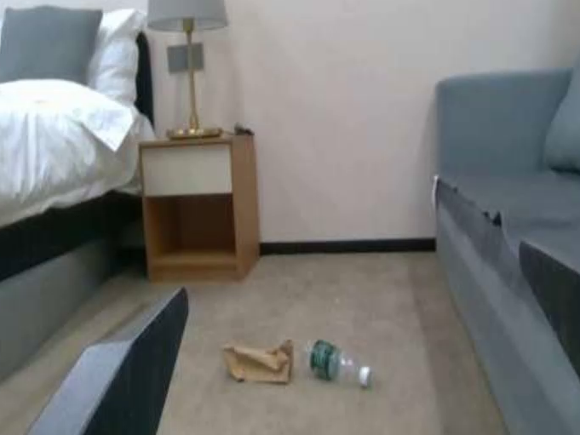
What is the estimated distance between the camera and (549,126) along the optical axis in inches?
57.28

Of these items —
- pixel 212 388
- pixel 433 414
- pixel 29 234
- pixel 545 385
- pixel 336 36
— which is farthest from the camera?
pixel 336 36

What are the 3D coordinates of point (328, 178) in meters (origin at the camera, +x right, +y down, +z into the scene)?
(0.177, -0.133, 1.870)

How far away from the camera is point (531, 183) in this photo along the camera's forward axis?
112.6 centimetres

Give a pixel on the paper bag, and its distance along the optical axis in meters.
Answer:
(259, 362), 1.031 meters

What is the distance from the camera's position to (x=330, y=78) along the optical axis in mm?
1813

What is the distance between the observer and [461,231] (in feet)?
3.414

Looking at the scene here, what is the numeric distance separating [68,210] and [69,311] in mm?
257

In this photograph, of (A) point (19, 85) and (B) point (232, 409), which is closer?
(B) point (232, 409)

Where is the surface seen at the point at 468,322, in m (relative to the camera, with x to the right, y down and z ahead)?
(0.456, 0.201, 1.038)

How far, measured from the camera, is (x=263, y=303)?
146.7 centimetres

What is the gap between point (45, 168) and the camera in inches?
48.98

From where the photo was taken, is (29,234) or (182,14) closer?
(29,234)

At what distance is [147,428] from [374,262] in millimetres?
1697

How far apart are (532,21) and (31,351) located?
196.9cm

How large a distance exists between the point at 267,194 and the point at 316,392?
1.053 meters

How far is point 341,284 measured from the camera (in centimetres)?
154.9

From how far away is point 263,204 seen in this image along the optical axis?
1946 millimetres
